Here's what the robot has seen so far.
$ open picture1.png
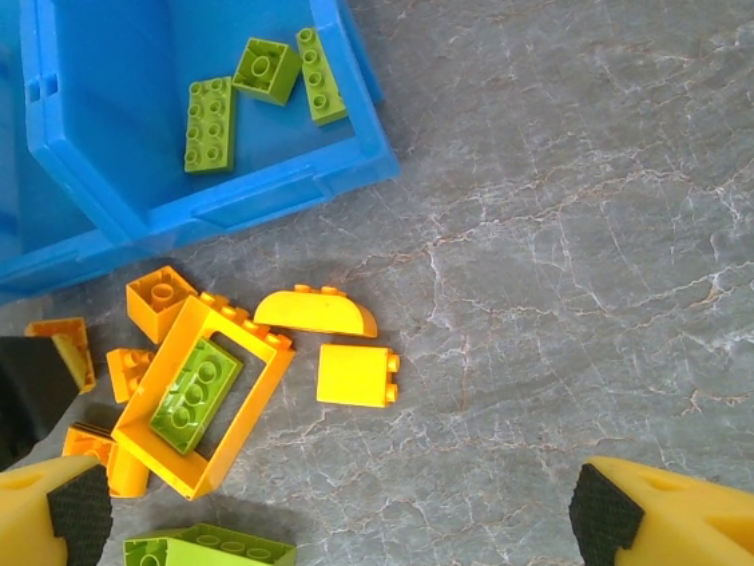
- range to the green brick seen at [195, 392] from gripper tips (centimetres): 24.6
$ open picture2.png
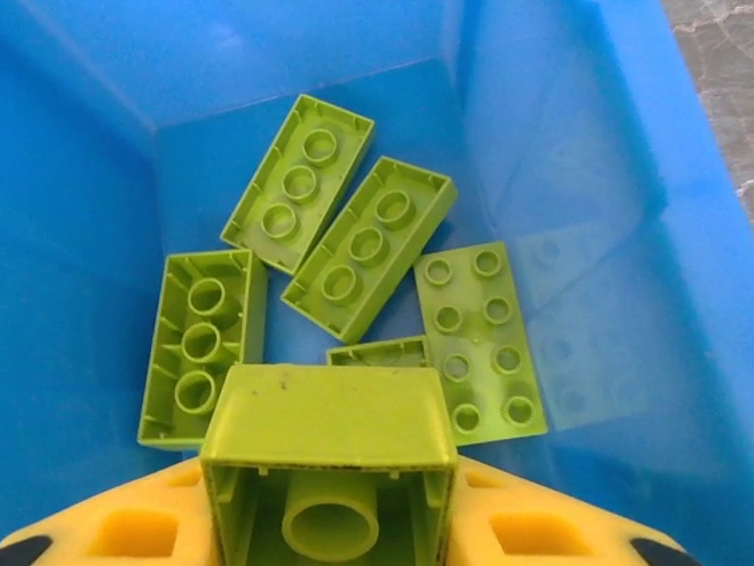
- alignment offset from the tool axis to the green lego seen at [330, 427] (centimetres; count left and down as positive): (+0.1, -2.4)
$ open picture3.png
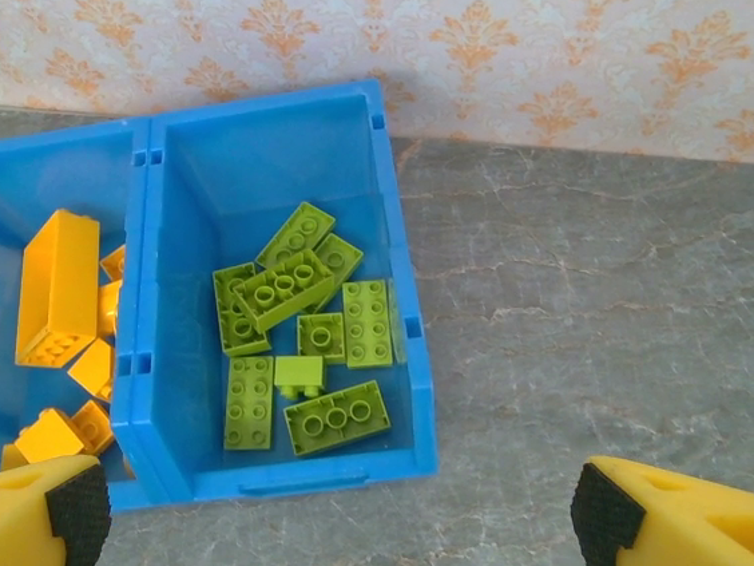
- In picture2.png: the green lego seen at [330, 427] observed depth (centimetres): 7.1
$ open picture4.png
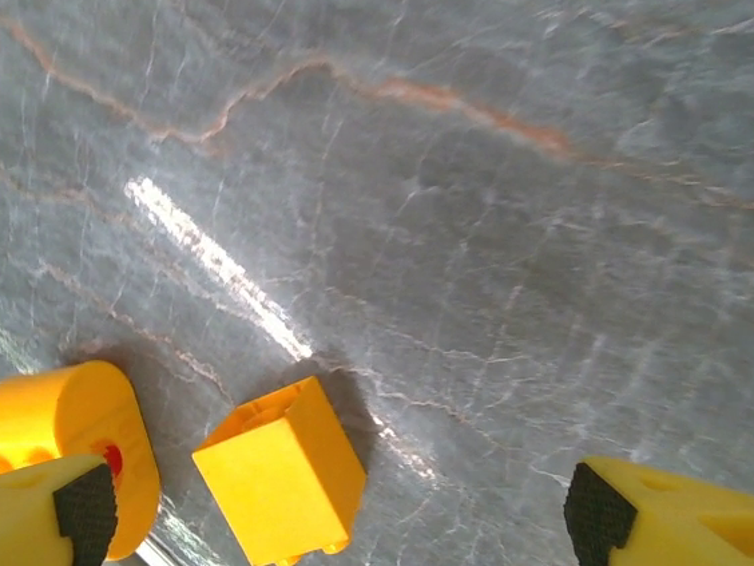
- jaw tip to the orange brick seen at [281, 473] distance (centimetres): 5.2
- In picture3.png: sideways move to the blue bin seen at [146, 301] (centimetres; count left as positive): +10.7
